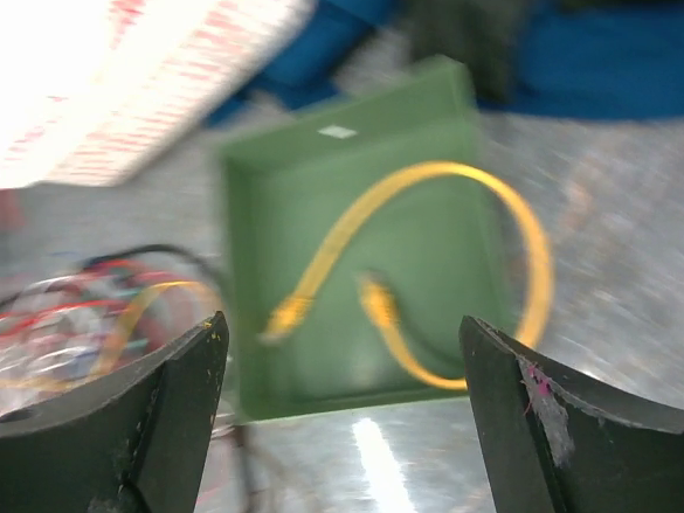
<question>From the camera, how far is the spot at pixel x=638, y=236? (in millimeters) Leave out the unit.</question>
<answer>275</answer>
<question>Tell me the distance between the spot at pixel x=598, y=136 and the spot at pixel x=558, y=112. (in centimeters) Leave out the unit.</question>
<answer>3.0</answer>
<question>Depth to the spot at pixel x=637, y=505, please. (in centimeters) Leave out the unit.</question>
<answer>5.9</answer>
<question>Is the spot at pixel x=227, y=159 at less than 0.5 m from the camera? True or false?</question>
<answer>true</answer>
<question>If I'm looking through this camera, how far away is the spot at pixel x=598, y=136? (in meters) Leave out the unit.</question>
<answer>0.296</answer>
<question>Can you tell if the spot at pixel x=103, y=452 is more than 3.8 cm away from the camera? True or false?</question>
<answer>true</answer>
